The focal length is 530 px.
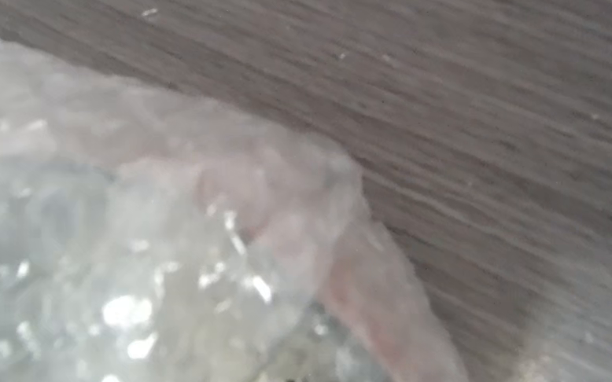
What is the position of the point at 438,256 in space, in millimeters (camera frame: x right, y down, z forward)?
(27, 12, 112)

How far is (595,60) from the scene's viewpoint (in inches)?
3.46

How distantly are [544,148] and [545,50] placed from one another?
1.7 cm

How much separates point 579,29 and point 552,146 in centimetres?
2.0

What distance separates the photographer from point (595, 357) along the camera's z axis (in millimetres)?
106

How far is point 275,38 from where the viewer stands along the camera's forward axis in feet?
0.353

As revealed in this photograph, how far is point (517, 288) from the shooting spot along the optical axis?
0.353 ft

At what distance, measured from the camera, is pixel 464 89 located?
97 mm

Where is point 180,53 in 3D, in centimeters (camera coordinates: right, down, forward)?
(-2.9, -3.0, 11.7)

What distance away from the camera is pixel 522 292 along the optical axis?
0.107 meters

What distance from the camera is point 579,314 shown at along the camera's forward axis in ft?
0.344

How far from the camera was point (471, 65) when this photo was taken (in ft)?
0.313

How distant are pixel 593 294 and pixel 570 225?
0.013 meters

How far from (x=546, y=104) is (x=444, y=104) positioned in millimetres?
18

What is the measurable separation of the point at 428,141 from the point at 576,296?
0.038 meters

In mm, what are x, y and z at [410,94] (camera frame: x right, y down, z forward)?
(20, -18, 102)

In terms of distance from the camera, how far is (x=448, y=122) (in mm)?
101
